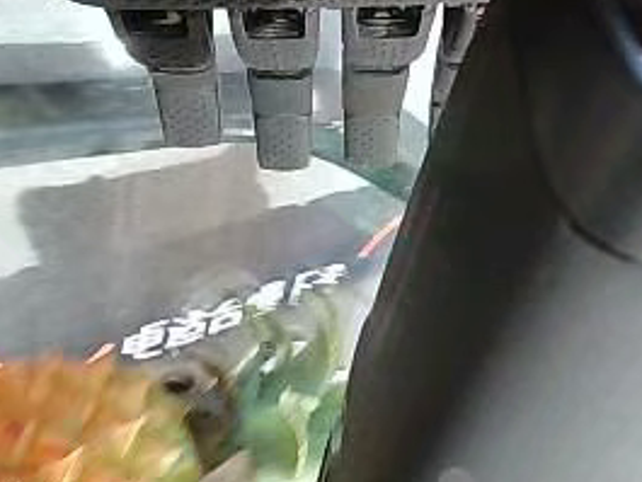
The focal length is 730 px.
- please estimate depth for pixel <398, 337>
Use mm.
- 70 millimetres
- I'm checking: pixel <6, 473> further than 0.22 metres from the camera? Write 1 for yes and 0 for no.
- 0
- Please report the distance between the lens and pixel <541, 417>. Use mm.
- 62 millimetres
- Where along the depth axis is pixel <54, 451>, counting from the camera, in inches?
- 6.3 inches
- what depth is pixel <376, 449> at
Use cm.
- 7.6 centimetres
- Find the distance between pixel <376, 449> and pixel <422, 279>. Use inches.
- 0.8 inches
